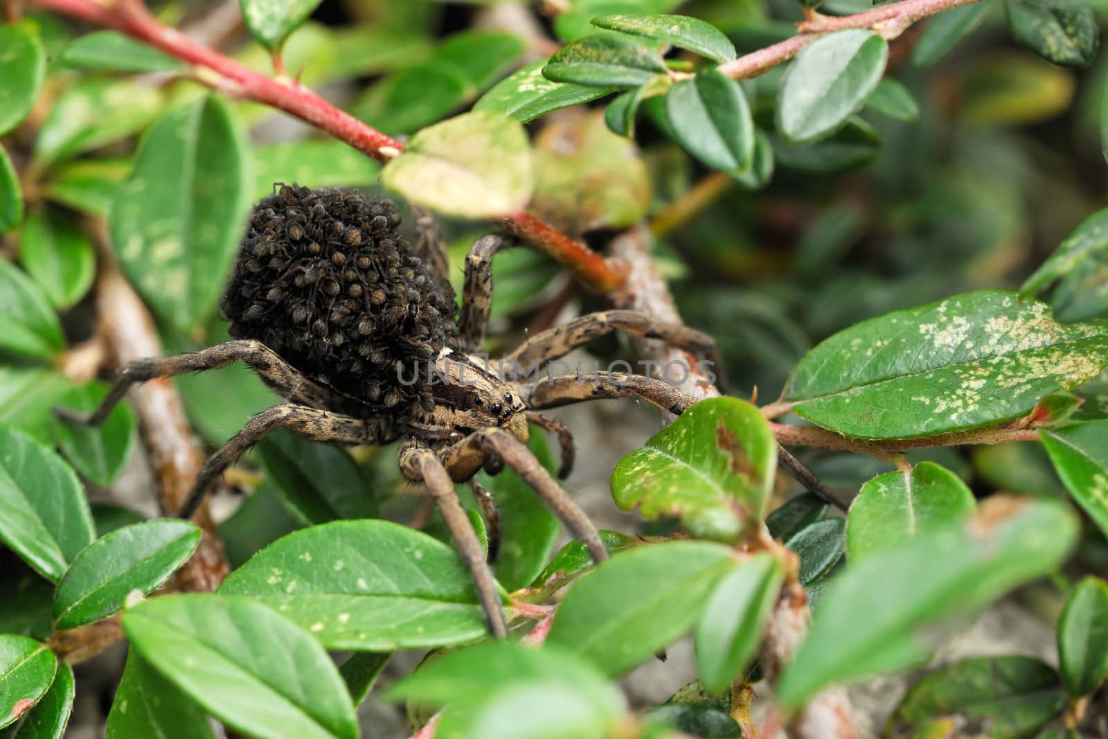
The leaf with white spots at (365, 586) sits 7.3 centimeters from the camera.
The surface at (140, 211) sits 9.8 centimeters from the camera.
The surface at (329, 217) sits 9.2 centimeters from the camera.
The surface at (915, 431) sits 7.8 centimeters from the camera.
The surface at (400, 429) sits 10.1 centimeters from the camera.
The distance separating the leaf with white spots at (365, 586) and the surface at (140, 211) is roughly 4.2 centimeters.
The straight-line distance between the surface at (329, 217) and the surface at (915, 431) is 4.5 centimeters.
